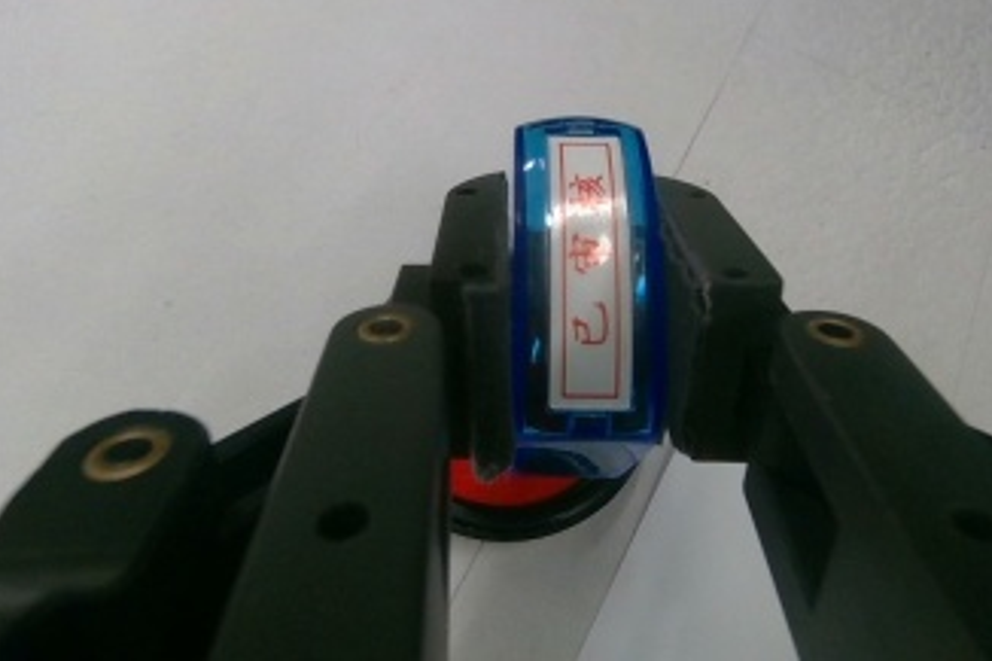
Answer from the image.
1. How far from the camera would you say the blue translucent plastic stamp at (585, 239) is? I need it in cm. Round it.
10
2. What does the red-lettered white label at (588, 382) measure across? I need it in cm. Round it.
1
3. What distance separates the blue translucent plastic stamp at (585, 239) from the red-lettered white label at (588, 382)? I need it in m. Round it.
0.02
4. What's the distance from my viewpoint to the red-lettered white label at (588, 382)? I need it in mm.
98
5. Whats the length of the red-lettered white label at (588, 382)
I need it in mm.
42
